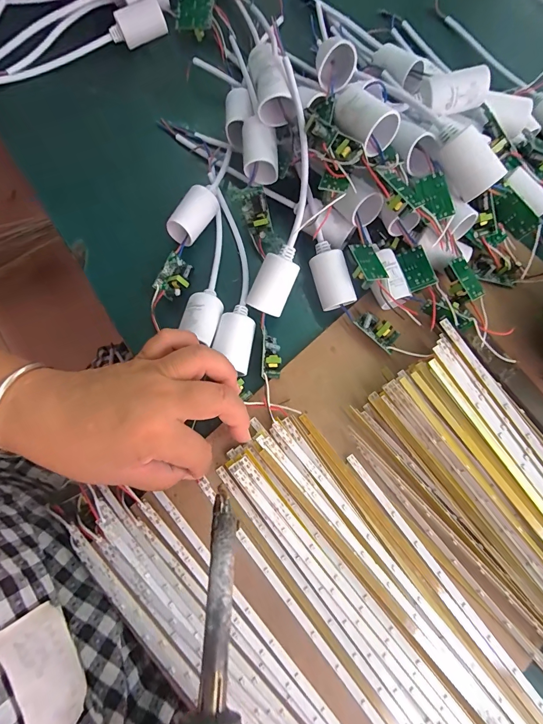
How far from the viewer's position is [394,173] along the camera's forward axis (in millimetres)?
248

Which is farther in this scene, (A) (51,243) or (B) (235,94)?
(A) (51,243)

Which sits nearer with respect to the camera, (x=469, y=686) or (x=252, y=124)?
(x=469, y=686)

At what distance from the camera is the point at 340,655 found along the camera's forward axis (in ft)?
0.757

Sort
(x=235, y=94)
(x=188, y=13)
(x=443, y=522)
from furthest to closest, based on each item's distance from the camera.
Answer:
(x=188, y=13), (x=235, y=94), (x=443, y=522)

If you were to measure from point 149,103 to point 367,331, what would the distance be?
35.4 cm

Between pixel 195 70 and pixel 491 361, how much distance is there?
0.376 m

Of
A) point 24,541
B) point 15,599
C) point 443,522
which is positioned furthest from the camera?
point 443,522

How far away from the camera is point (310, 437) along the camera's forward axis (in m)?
0.261

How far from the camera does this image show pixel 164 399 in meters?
0.201

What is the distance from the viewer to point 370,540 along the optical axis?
0.783 feet

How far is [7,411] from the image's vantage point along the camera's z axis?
191 millimetres

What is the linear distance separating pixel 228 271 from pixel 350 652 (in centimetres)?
29.3

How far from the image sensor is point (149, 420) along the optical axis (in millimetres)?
192

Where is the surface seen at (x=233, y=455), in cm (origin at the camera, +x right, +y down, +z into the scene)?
(-2.8, 6.8, 25.1)

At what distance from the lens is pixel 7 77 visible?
0.326m

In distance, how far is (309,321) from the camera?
0.289 metres

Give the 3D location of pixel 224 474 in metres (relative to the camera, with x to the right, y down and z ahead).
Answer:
(-0.034, 0.083, 0.252)

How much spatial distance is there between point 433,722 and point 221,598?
0.172 metres

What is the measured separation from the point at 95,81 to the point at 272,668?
541 millimetres

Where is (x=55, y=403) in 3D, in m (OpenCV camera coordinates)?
(-0.123, 0.024, 0.196)

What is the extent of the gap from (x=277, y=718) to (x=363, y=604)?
8.6 cm

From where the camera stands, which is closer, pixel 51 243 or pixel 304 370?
pixel 304 370
